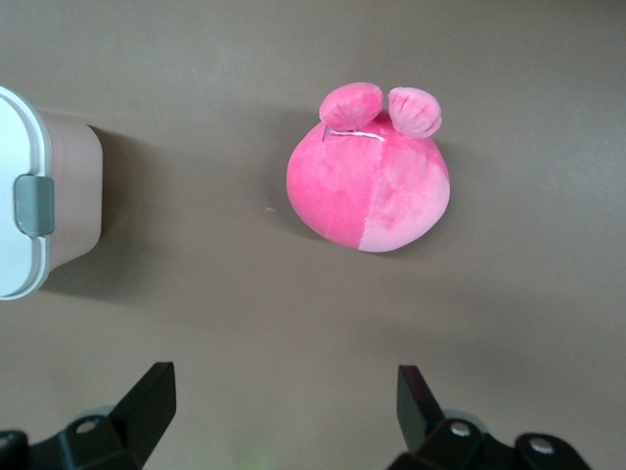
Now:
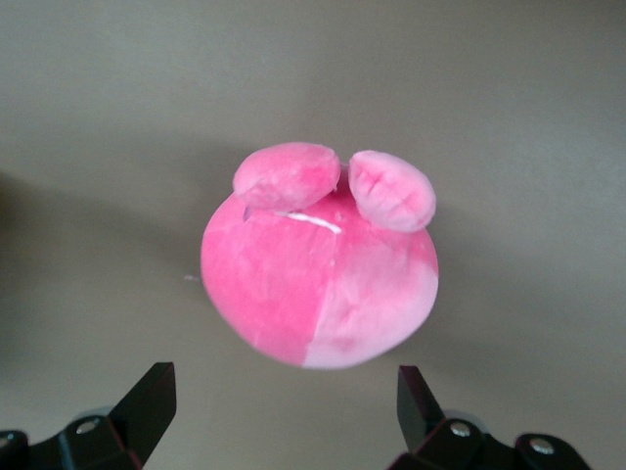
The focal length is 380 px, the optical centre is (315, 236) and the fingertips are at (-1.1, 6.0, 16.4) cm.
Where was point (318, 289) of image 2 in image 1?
[372, 176]
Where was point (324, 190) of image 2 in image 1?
[374, 110]
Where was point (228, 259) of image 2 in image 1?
[310, 170]
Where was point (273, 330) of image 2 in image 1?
[342, 211]
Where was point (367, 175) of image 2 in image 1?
[399, 98]
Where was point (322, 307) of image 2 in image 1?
[374, 188]
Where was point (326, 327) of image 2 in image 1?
[377, 204]
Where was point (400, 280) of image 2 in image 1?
[423, 175]
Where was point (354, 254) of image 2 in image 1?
[393, 153]
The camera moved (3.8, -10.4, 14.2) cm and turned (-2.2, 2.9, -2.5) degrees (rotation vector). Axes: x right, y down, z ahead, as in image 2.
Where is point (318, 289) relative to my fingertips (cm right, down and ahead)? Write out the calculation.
In image 1: (372, 176)
Lens distortion: small
Without the rotation = (372, 176) rotated by (2.2, -2.9, 2.5) degrees = (356, 164)
Disparity in y = 164 − 289 = -125 px
Pixels from centre = 164 − 236 = -72 px
Depth = (focal length × move down − pixels from centre × move ahead) ÷ disparity = (380 × (-10.4) − (-72) × 14.2) ÷ (-125) = (-3952 − (-1022.4)) ÷ (-125) = -2929.6 ÷ (-125) = 23.4 cm
Right of the camera = (x − centre x) × depth ÷ focal length = (318 − 315) × 23.4 ÷ 380 = 0.2 cm
Down from the camera = (y − centre y) × depth ÷ focal length = (289 − 236) × 23.4 ÷ 380 = 3.3 cm
From the fingertips = (right, down, depth) − fingertips = (0.2, 3.3, 23.4) − (-1.1, 6.0, 16.4) = (1.3, -2.7, 7.0) cm
Would closing now pinch that exact spot? no
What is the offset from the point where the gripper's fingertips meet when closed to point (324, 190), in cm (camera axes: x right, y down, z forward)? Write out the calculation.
In image 1: (374, 110)
Lens distortion: small
Without the rotation = (374, 110) rotated by (2.2, -2.9, 2.5) degrees = (361, 97)
Disparity in y = 97 − 190 = -93 px
Pixels from centre = 97 − 236 = -139 px
Depth = (focal length × move down − pixels from centre × move ahead) ÷ disparity = (380 × (-10.4) − (-139) × 14.2) ÷ (-93) = (-3952 − (-1973.8)) ÷ (-93) = -1978.2 ÷ (-93) = 21.3 cm
Right of the camera = (x − centre x) × depth ÷ focal length = (324 − 315) × 21.3 ÷ 380 = 0.5 cm
Down from the camera = (y − centre y) × depth ÷ focal length = (190 − 236) × 21.3 ÷ 380 = -2.6 cm
From the fingertips = (right, down, depth) − fingertips = (0.5, -2.6, 21.3) − (-1.1, 6.0, 16.4) = (1.6, -8.6, 4.9) cm
Would closing now pinch that exact spot? no
